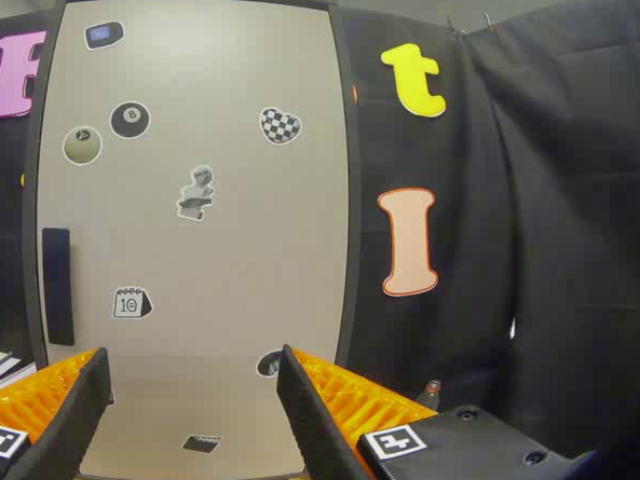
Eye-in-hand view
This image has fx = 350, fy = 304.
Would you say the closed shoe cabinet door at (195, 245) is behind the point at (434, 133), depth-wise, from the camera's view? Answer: no
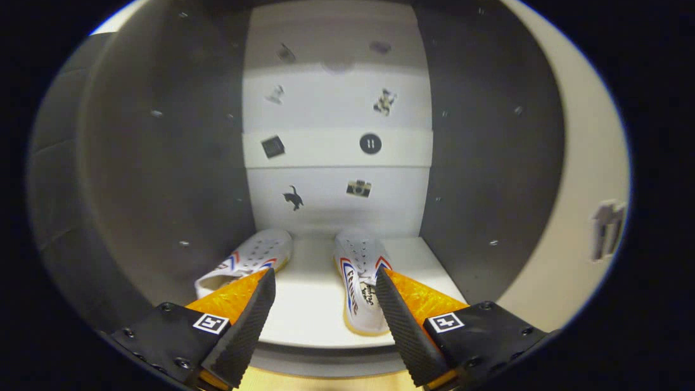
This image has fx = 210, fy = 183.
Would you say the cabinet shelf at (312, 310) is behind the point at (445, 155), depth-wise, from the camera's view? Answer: no
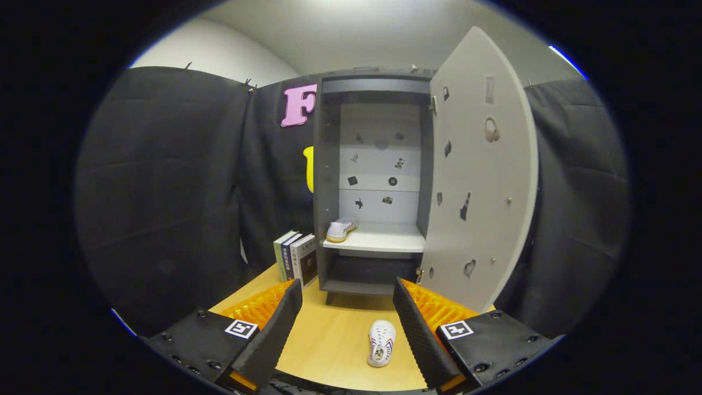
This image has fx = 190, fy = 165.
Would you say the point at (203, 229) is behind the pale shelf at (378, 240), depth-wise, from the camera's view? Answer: yes
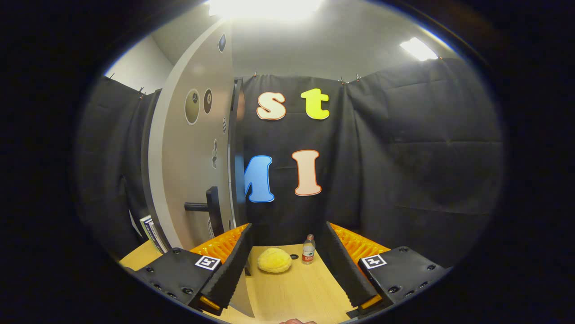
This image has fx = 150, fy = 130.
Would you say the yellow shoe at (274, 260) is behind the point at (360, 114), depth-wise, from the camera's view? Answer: no
